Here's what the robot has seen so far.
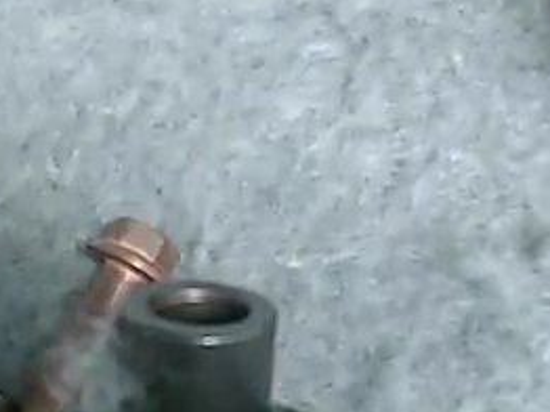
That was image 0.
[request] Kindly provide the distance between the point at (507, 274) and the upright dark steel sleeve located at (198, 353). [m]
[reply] The Euclidean distance from the point at (507, 274) to the upright dark steel sleeve located at (198, 353) measures 0.085 m.
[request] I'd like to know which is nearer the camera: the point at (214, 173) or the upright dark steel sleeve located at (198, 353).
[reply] Between the point at (214, 173) and the upright dark steel sleeve located at (198, 353), the one that comes first in depth is the upright dark steel sleeve located at (198, 353).
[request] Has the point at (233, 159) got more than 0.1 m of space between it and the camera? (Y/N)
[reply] Y.
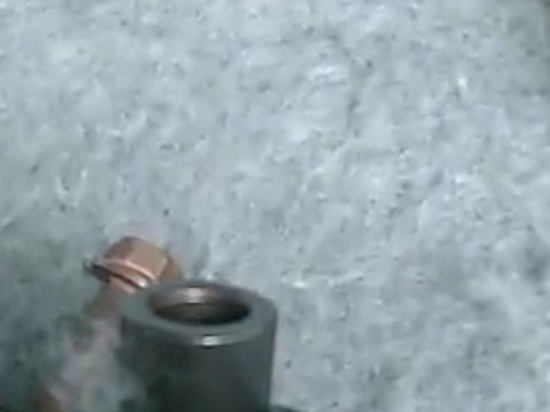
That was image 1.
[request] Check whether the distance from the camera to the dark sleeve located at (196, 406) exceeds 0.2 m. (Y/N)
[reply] N.
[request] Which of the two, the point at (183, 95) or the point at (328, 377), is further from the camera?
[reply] Of the pair the point at (183, 95) and the point at (328, 377), the one farther out is the point at (183, 95).
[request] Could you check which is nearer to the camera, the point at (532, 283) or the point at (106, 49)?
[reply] In the comparison between the point at (532, 283) and the point at (106, 49), the closer to the camera is the point at (532, 283).
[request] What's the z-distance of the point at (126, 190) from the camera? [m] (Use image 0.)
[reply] Measured from the camera, the point at (126, 190) is 0.203 m away.
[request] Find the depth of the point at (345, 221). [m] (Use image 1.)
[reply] The depth of the point at (345, 221) is 0.192 m.
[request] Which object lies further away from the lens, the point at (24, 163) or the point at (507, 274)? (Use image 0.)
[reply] Of the point at (24, 163) and the point at (507, 274), the one sitting further away is the point at (24, 163).
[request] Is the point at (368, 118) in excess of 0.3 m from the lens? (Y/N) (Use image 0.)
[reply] N.
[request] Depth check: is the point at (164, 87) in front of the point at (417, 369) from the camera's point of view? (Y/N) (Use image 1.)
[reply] N.
